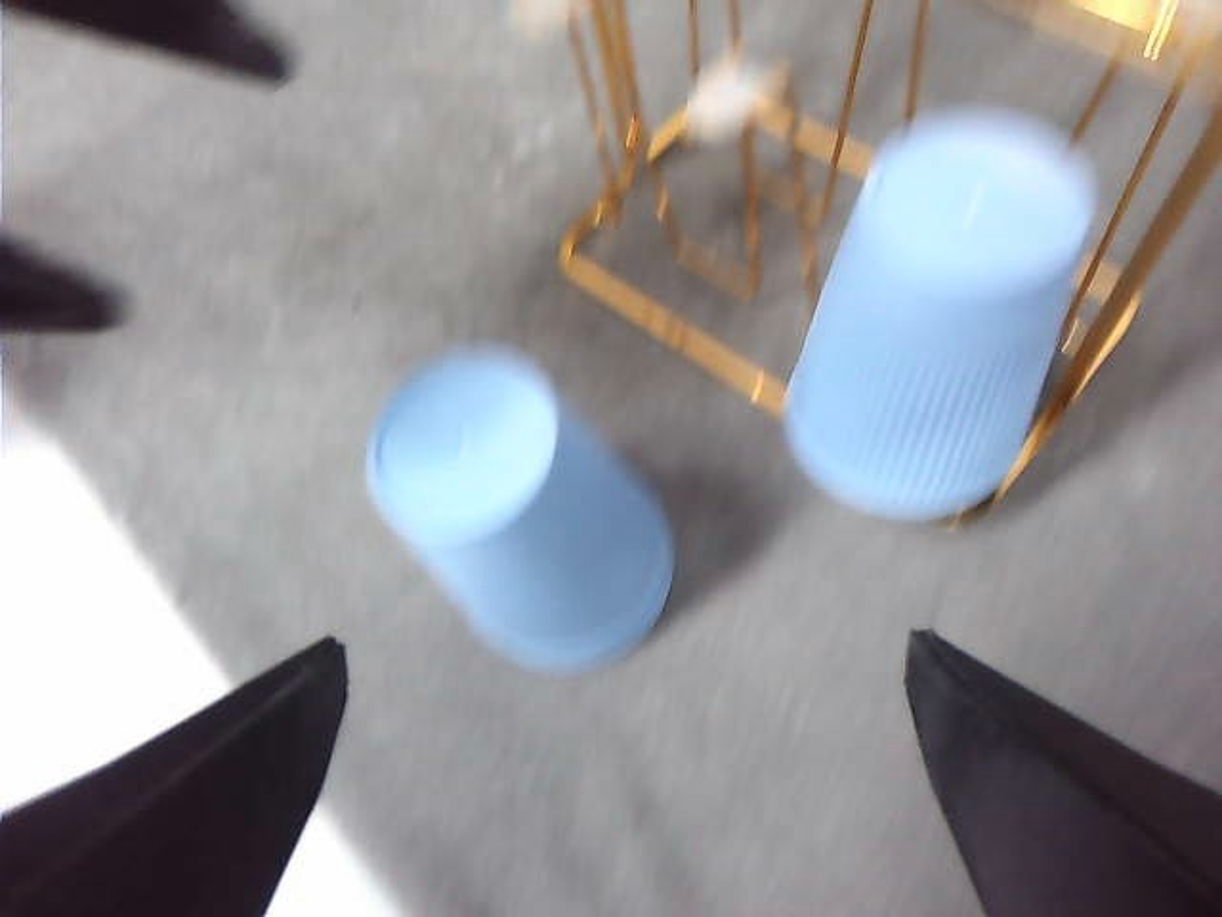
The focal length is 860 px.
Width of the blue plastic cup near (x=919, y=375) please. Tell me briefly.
2.6 in wide.
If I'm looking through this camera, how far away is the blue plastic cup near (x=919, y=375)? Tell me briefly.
Its depth is about 9.5 in.
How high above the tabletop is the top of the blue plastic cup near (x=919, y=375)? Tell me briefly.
Its top is 5.8 in up.
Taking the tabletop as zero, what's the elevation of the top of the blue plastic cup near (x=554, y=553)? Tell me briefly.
It reaches 5.6 in.
